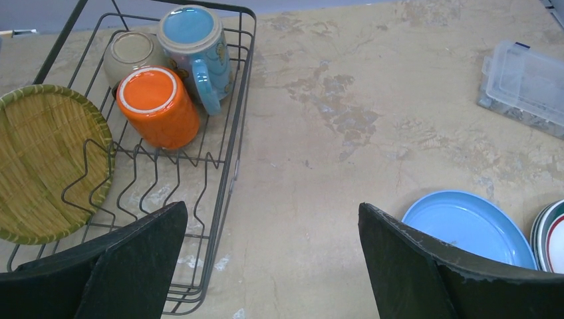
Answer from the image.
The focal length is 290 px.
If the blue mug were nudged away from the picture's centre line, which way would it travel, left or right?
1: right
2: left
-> 2
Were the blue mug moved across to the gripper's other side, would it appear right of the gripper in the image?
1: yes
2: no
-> 1
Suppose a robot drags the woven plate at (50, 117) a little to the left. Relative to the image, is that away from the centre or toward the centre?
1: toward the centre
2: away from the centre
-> 2
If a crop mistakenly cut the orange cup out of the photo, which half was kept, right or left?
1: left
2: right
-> 2
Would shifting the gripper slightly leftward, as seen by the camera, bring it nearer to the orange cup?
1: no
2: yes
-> 2
